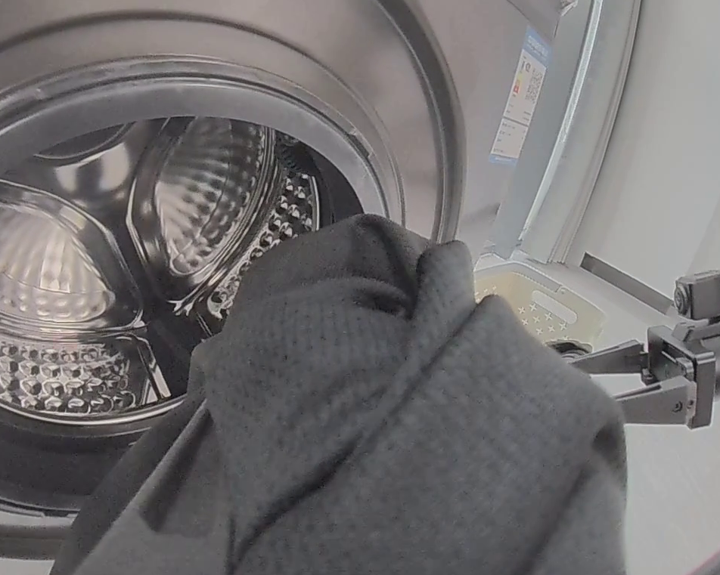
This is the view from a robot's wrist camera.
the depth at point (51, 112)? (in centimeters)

It's roughly 9.5 centimeters from the lens.

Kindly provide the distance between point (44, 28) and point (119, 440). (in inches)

Roughly 12.7 inches in a straight line.

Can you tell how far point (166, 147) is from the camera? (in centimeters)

39.9 centimeters, roughly.

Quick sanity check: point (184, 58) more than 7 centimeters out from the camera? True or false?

True

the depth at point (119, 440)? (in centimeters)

About 29.5 centimeters.

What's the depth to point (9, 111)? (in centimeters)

Looks like 8.5 centimeters.

